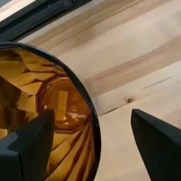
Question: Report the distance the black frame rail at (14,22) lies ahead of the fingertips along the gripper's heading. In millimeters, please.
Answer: 99 mm.

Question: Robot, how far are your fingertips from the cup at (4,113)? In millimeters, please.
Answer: 126 mm.

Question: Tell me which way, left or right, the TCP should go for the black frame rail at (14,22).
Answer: Left.

